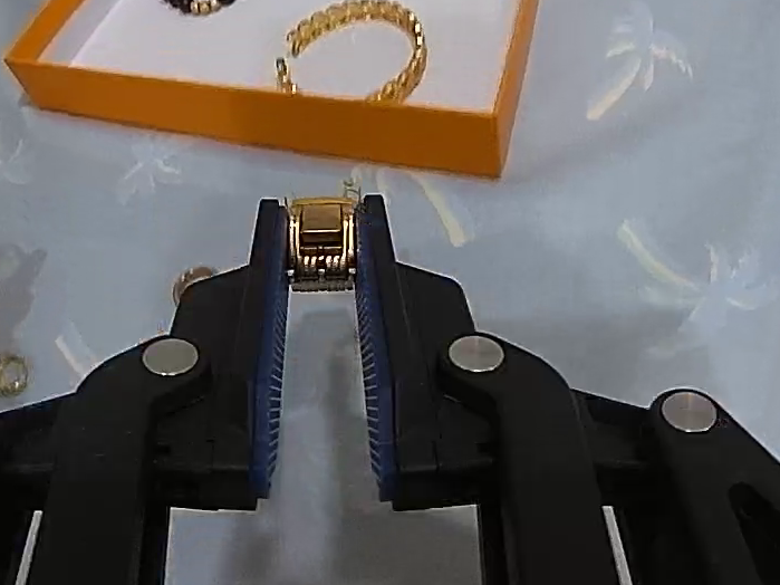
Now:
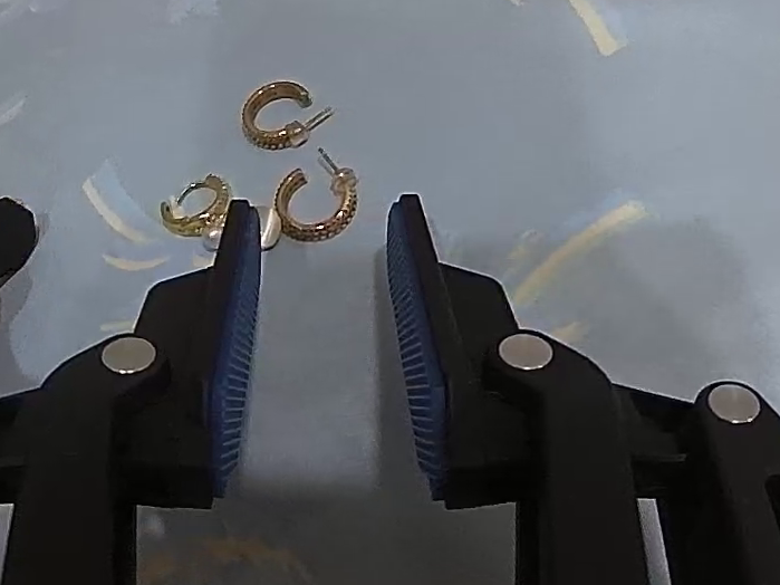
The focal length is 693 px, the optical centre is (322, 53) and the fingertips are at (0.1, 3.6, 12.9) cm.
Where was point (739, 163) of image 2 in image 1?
[552, 340]
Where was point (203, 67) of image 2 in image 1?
[144, 247]
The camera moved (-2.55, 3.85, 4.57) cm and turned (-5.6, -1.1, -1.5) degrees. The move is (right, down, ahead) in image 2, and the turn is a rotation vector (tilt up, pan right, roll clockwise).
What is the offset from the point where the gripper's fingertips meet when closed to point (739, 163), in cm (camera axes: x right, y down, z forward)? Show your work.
In image 1: (552, 340)
Lens distortion: too large to triangulate
Depth ≈ 12.7 cm
Right of the camera ≈ 8.9 cm
Down from the camera ≈ 2.3 cm
From the fingertips = (right, down, depth) - fingertips = (8.9, 2.3, 12.7) - (0.1, 3.6, 12.9) = (8.8, -1.3, -0.2) cm
Between the fingers? no
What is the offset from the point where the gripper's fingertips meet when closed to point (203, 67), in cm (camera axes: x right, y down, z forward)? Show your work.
In image 1: (144, 247)
Lens distortion: too large to triangulate
Depth ≈ 18.5 cm
Right of the camera = (x - centre x) · depth / focal length = (203 - 322) · 18.5 / 693 = -3.2 cm
Down from the camera = (y - centre y) · depth / focal length = (67 - 53) · 18.5 / 693 = 0.4 cm
From the fingertips = (right, down, depth) - fingertips = (-3.2, 0.4, 18.5) - (0.1, 3.6, 12.9) = (-3.3, -3.2, 5.6) cm
Between the fingers? no
